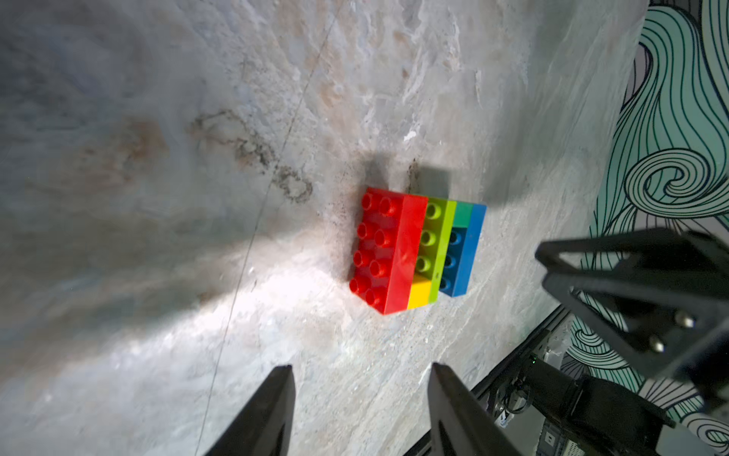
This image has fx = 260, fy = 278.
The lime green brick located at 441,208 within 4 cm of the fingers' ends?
no
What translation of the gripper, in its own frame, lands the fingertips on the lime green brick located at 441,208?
right: 4.9 cm / up: 3.1 cm / forward: 8.0 cm
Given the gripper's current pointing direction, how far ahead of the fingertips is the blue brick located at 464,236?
9.1 cm
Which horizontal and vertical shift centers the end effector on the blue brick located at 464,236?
right: 7.0 cm / up: 0.8 cm
